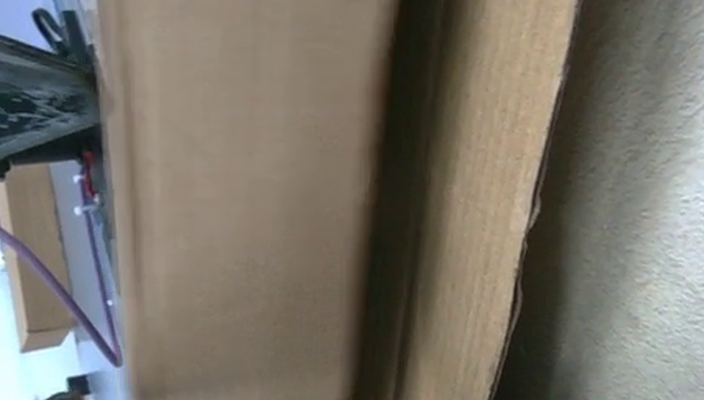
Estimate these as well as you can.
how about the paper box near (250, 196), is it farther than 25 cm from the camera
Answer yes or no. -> No
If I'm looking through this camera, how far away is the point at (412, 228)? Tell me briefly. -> About 13.7 cm.
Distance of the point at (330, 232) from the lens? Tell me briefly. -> Close to 13.0 cm.
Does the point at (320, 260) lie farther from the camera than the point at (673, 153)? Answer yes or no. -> Yes
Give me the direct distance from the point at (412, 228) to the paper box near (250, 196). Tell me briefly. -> Roughly 3.3 cm in a straight line.
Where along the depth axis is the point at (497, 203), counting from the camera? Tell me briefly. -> Roughly 11.0 cm.
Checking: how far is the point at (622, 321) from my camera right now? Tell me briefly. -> Approximately 10.7 cm.
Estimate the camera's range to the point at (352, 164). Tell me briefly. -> I'd estimate 12.6 cm.
